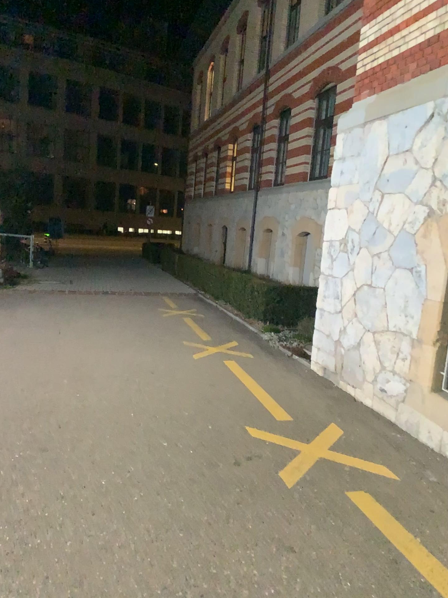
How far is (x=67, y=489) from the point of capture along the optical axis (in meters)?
3.00

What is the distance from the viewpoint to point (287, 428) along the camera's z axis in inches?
163

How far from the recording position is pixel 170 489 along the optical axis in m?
3.05

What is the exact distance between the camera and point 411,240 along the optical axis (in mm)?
4188

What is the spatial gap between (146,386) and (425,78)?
3.79 metres

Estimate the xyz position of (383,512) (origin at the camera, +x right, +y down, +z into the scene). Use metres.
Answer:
(0.92, 1.23, 2.90)

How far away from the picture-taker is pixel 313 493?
3.08 metres

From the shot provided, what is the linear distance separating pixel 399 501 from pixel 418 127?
9.65 ft

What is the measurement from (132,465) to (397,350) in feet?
8.12

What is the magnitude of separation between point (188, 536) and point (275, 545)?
448mm

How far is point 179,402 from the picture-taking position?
181 inches

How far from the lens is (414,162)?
4199 mm

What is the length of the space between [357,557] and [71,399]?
2.84 m

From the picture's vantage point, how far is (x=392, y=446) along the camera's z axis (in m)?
3.84

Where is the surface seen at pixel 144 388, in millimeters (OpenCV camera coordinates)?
(-784, 877, 4912)

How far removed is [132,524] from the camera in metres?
2.68

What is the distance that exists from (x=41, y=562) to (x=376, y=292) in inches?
141

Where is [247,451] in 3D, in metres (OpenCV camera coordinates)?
(0.17, 1.10, 3.62)
